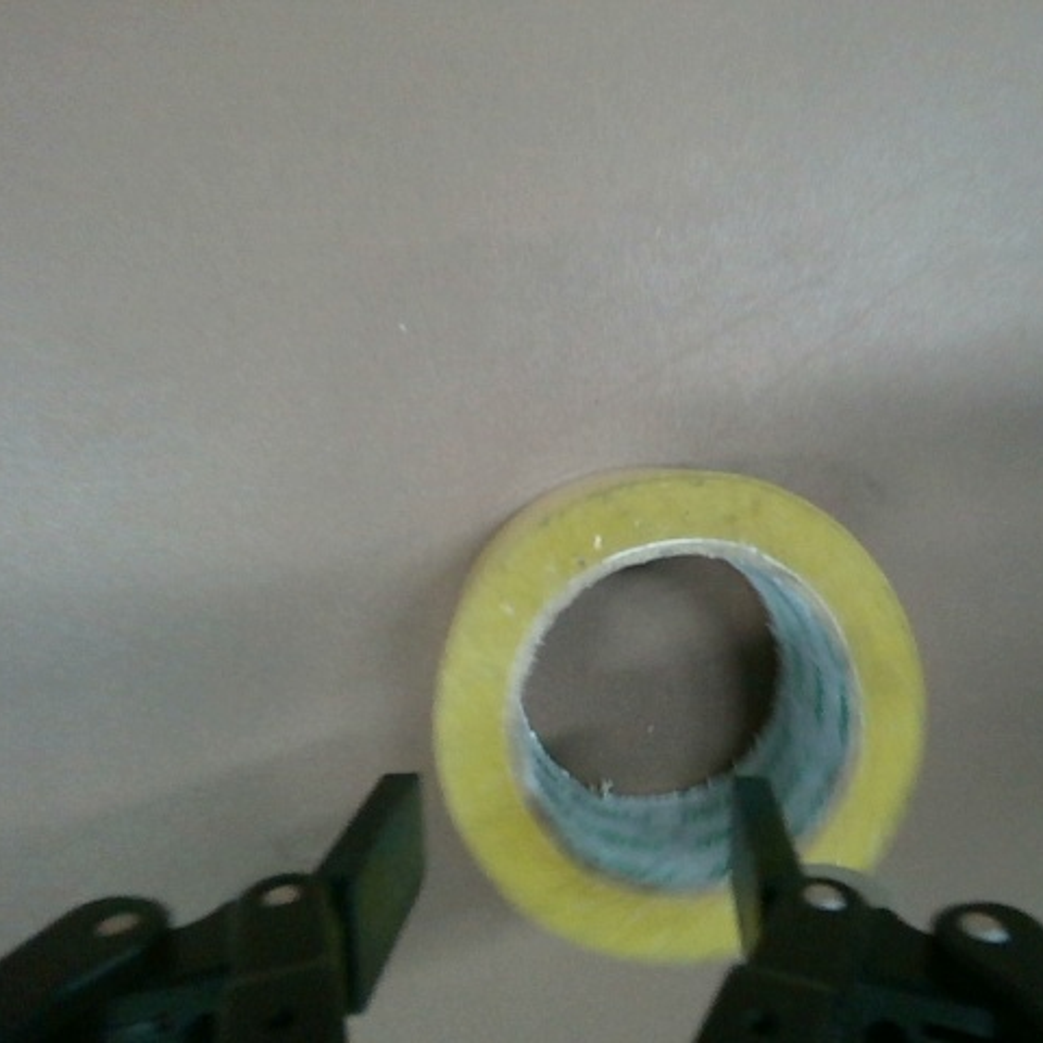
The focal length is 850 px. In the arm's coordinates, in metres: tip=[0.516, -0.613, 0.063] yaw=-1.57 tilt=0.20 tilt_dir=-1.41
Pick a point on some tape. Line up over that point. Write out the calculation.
Tape: at (622, 874)
Going straight down, the gripper lands at: (563, 816)
Error right in the picture: about 0.013 m
Error up in the picture: about -0.014 m
Picture right, in the arm's axes = (cos(yaw), sin(yaw)) = (cos(-1.57), sin(-1.57)) = (0.001, -1.000)
Picture up, in the arm's axes = (-sin(yaw), cos(yaw)) = (1.000, 0.001)
Move = error right * picture right + error up * picture up = 0.013 * (0.001, -1.000) + (-0.014) * (1.000, 0.001) = (-0.014, -0.013) m
New position = tip + move = (0.516, -0.613) + (-0.014, -0.013) = (0.502, -0.626) m
Distance to move = sqrt((-0.014)^2 + (-0.013)^2) = 0.019 m
Lined up before the move (within 0.02 m)? 0.019 < 0.02, so yes
